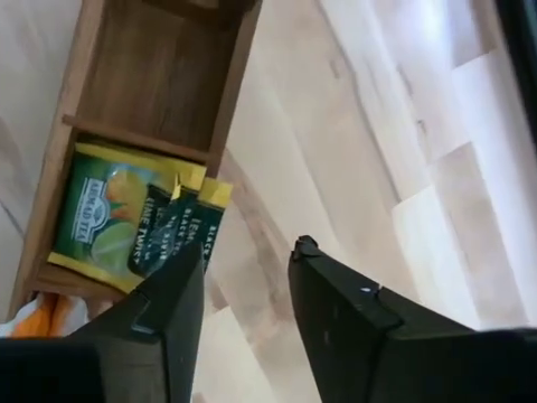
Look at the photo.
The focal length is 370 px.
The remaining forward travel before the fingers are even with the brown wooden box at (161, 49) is 13cm.
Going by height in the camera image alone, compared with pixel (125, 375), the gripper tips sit higher.
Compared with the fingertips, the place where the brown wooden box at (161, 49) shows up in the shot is higher.
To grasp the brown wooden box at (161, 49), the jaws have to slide left.
